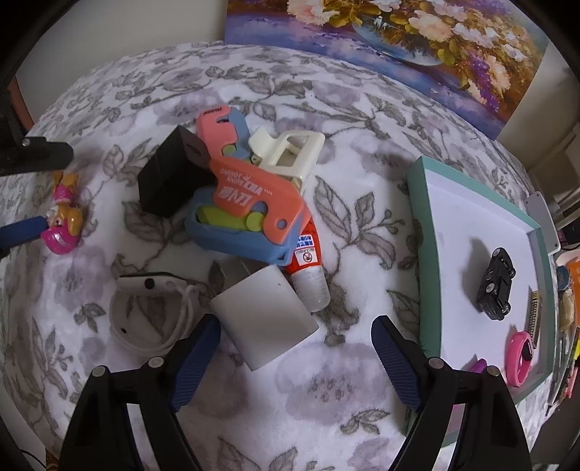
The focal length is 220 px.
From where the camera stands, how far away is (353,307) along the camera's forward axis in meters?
0.138

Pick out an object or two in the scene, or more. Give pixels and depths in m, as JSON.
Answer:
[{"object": "white watch", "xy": [148, 305], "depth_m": 0.120}, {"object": "black adapter", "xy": [170, 178], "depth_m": 0.111}, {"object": "glue bottle", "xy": [308, 268], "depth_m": 0.124}, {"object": "teal-rimmed tray", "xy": [420, 217], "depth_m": 0.151}, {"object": "white block", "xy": [264, 318], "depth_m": 0.104}, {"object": "cream clip", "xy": [290, 151], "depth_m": 0.143}]

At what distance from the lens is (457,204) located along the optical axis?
18.3cm

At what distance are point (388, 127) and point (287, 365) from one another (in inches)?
10.10

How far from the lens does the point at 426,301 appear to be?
0.431 ft

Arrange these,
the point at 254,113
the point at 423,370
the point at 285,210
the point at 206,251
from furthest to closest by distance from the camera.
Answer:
the point at 254,113, the point at 206,251, the point at 285,210, the point at 423,370

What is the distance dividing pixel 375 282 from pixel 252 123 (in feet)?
0.572

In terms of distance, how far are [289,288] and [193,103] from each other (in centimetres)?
21.8

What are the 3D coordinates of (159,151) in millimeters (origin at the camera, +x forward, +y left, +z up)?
(118, 90, 70)

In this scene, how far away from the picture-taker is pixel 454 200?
184 mm

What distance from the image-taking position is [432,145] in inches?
8.45

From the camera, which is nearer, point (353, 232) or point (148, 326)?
point (148, 326)

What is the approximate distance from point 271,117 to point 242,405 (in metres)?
0.236

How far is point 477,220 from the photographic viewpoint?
183mm

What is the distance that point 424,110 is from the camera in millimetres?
243

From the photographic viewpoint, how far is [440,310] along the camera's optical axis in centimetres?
11.3

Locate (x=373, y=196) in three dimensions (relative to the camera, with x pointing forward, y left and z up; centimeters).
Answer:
(17.0, -6.5, 4.8)

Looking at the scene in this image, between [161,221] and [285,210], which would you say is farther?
[161,221]
